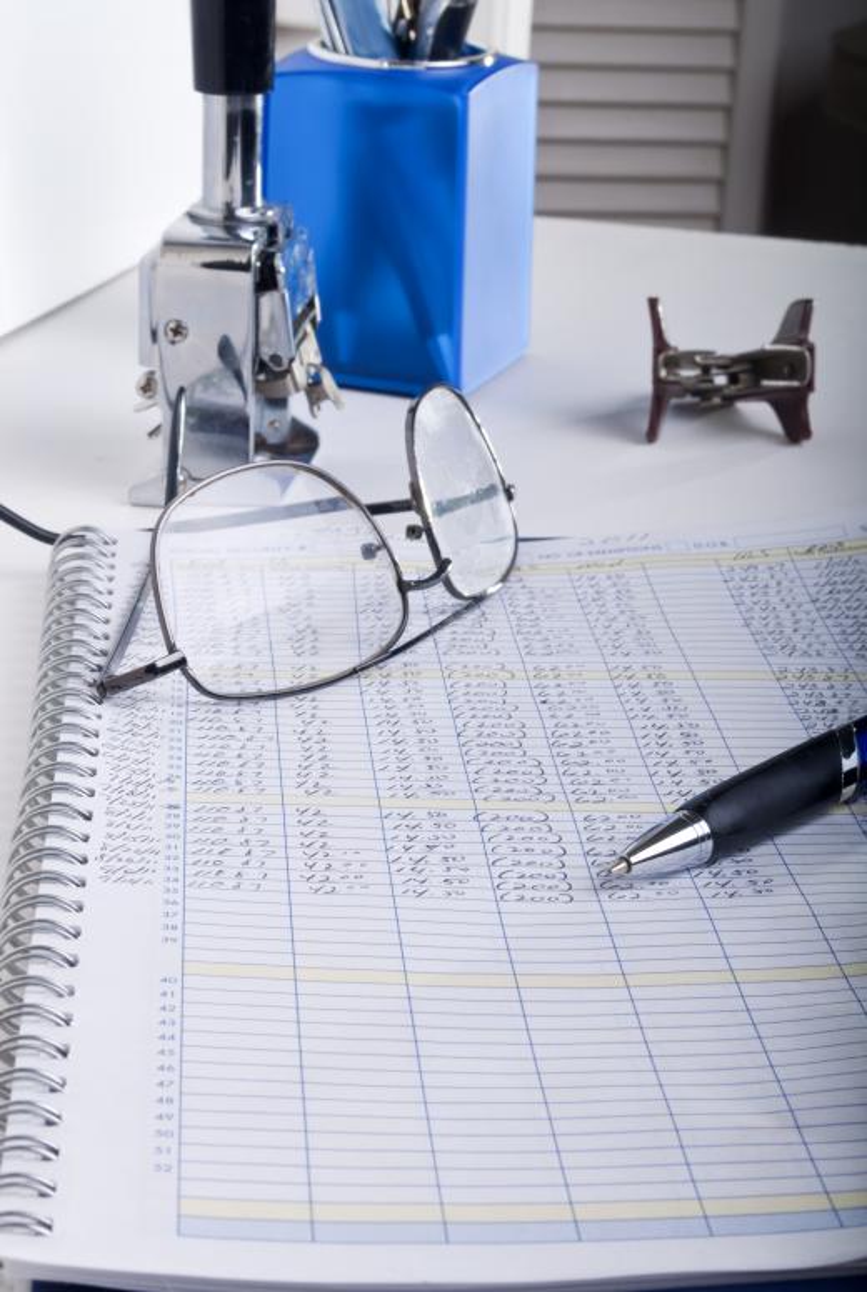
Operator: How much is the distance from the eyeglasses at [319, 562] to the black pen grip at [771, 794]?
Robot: The eyeglasses at [319, 562] and the black pen grip at [771, 794] are 16.6 centimetres apart.
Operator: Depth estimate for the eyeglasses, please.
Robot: From the viewpoint of this photo, the eyeglasses is 69.6 centimetres away.
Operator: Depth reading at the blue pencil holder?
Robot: From the lens, the blue pencil holder is about 80.3 centimetres away.
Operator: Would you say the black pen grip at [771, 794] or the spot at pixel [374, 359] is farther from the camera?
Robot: Of the black pen grip at [771, 794] and the spot at pixel [374, 359], the one sitting further away is the spot at pixel [374, 359].
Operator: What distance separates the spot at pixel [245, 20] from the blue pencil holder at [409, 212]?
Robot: The blue pencil holder at [409, 212] lies at a distance from the spot at pixel [245, 20] of about 11.4 centimetres.
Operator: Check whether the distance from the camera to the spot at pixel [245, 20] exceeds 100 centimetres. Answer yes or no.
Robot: no
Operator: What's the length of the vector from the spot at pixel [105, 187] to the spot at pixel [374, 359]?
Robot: The Euclidean distance from the spot at pixel [105, 187] to the spot at pixel [374, 359] measures 14.9 centimetres.
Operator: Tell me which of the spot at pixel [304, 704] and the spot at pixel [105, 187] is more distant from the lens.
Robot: Looking at the spot at pixel [304, 704] and the spot at pixel [105, 187], the one further back is the spot at pixel [105, 187].
